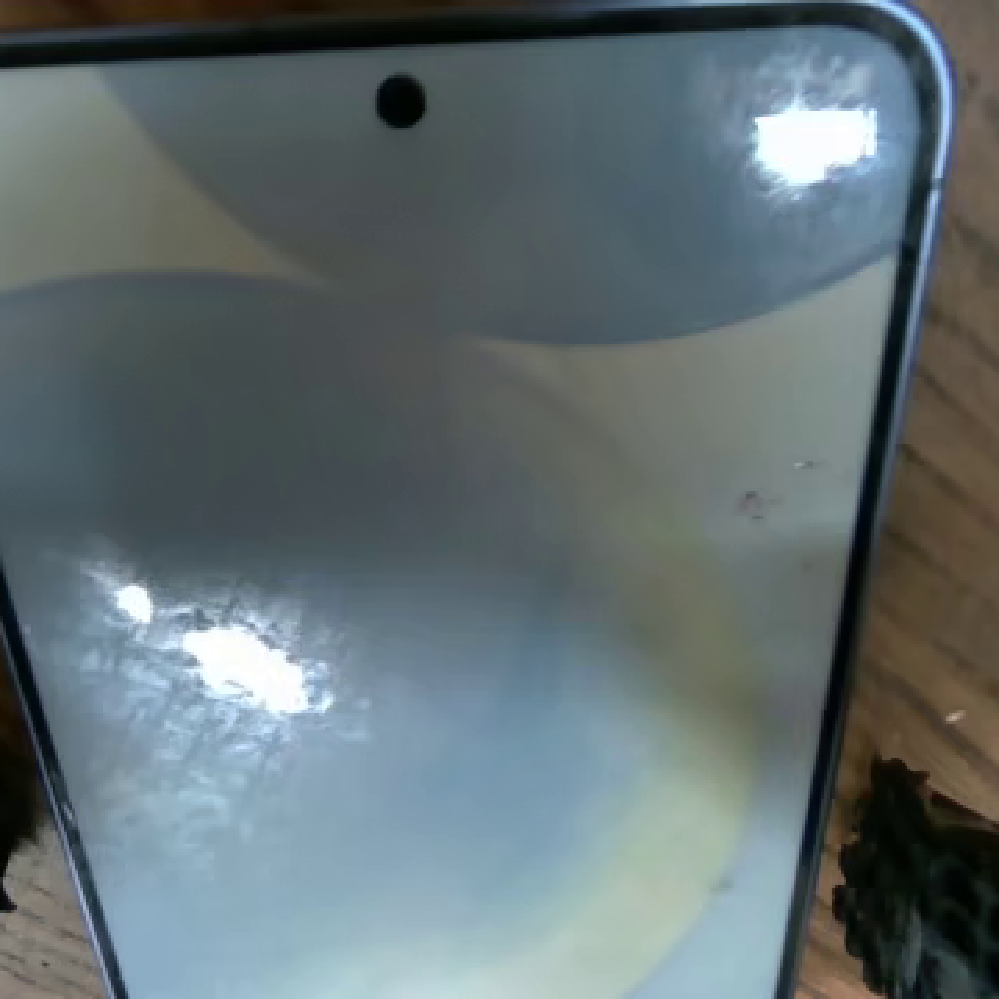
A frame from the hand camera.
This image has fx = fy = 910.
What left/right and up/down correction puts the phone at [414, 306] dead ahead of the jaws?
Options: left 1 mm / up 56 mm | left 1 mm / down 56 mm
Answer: left 1 mm / up 56 mm
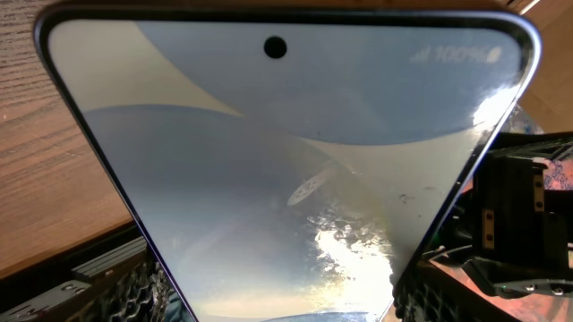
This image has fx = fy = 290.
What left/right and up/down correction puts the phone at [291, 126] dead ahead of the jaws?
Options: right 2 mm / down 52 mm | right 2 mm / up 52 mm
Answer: right 2 mm / up 52 mm
